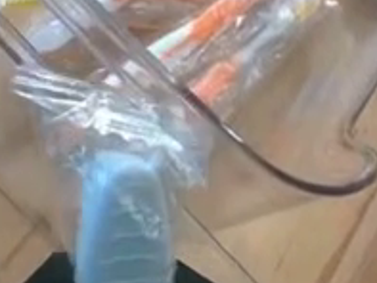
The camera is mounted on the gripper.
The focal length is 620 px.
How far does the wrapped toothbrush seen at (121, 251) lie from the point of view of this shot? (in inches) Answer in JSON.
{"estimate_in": 3.4}

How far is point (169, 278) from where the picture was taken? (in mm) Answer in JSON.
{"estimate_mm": 91}

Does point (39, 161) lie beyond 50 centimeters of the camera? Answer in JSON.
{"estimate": false}

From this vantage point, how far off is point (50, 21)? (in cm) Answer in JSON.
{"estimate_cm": 23.2}

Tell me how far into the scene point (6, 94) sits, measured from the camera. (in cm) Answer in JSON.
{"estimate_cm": 22.9}

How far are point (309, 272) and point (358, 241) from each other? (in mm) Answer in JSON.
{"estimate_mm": 39}

